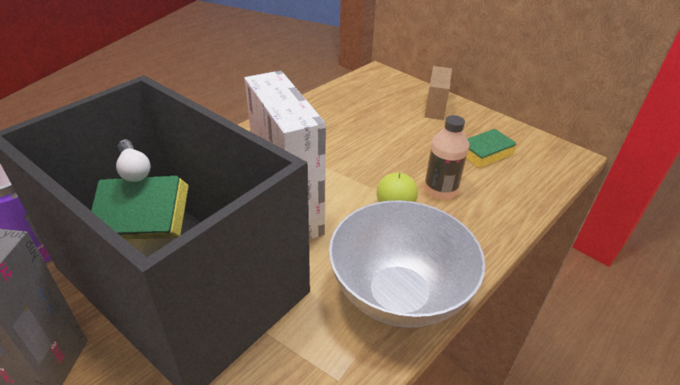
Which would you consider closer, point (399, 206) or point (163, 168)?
point (399, 206)

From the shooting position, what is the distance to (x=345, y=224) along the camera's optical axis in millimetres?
652

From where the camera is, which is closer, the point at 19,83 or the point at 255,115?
the point at 255,115

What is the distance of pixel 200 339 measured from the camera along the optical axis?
0.497 m

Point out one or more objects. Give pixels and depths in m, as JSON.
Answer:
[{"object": "bulb", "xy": [131, 163], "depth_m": 0.576}, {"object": "bottle", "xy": [447, 160], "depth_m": 0.759}]

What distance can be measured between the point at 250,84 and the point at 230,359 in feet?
1.206

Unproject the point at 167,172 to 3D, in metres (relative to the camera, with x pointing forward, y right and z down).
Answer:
(0.736, -0.265, -0.031)

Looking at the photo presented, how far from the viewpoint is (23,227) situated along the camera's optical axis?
2.061 feet

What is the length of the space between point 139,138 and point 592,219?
176.1 centimetres

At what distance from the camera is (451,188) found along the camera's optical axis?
79.7 cm

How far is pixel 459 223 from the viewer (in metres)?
0.652

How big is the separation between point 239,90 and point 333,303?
2522 mm

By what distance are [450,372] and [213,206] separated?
1.172 m

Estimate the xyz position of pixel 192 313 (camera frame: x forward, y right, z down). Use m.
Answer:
(0.467, -0.144, 0.117)

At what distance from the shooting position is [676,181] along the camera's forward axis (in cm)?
237.4

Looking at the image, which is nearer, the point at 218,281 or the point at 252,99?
the point at 218,281

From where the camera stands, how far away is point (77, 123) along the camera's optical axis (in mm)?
596

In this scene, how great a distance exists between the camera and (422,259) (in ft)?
2.259
